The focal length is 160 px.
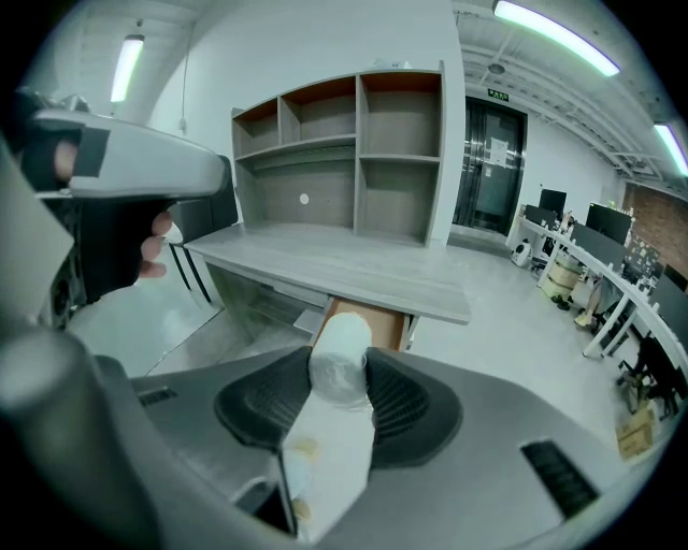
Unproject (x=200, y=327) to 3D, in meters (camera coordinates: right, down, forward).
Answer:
(-0.797, 0.309, 0.703)

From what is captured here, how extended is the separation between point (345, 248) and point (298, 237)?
0.203 meters

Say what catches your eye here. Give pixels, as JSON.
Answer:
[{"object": "small white roll", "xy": [335, 431]}]

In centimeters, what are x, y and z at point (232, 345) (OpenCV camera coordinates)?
(-74.7, 49.8, 91.4)

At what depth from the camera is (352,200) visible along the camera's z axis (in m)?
0.651

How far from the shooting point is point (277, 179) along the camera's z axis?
72.2 cm

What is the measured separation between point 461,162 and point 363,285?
1.842 ft

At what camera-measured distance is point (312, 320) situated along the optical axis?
80.4cm

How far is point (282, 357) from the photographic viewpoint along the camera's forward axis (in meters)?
0.082

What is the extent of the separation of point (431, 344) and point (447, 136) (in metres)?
1.160

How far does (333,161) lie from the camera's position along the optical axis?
592mm

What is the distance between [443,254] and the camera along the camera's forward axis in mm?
469

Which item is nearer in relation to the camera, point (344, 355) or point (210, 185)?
point (344, 355)

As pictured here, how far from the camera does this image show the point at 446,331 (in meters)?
1.062

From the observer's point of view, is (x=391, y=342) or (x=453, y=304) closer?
(x=453, y=304)

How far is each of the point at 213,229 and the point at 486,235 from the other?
3.708 metres

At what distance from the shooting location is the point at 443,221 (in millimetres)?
553

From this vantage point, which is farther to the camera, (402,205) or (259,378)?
(402,205)
